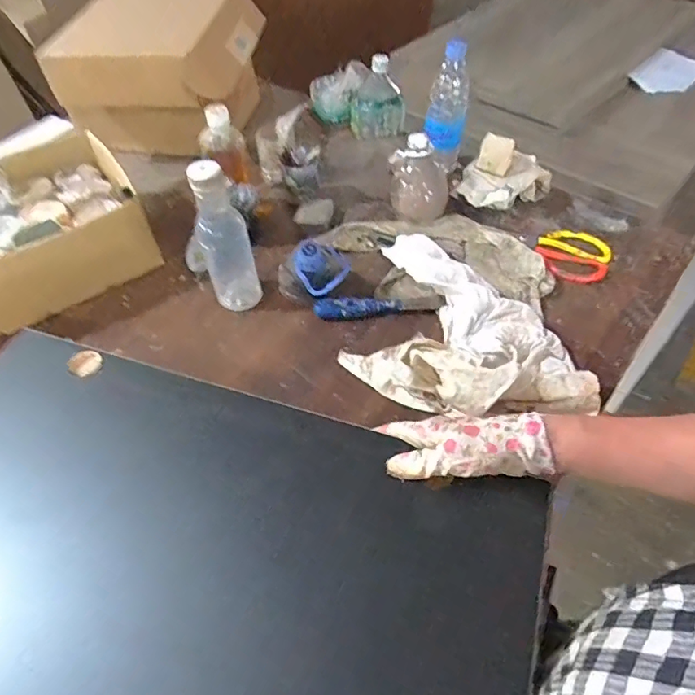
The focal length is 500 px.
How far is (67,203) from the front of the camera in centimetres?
74.1

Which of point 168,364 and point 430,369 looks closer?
point 430,369

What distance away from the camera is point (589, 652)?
0.262 metres

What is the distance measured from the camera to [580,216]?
2.610 feet

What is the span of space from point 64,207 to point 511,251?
66.7 cm

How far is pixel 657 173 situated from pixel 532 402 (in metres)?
0.602

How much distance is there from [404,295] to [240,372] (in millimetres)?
257

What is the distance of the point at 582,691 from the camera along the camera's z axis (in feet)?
0.813

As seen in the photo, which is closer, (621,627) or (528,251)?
(621,627)

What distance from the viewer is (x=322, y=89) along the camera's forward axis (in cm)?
94.9

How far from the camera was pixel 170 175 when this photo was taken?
90.5 cm

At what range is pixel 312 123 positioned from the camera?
0.997 m

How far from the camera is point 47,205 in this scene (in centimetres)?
73.6

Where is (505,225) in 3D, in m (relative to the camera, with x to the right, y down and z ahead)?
(0.251, -0.194, 0.791)

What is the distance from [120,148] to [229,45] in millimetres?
291

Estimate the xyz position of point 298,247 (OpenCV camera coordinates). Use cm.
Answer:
(-6.5, -13.2, 66.1)

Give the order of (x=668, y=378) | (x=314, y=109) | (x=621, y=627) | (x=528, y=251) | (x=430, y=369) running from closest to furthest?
(x=621, y=627)
(x=430, y=369)
(x=528, y=251)
(x=314, y=109)
(x=668, y=378)

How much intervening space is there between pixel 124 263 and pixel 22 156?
0.248 metres

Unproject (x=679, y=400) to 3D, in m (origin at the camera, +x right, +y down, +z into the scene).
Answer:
(0.974, 0.156, 1.462)

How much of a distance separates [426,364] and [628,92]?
99.6 cm

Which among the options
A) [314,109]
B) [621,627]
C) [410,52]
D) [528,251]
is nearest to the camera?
[621,627]

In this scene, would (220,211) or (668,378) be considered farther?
(668,378)

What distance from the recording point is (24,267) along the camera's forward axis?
2.170ft
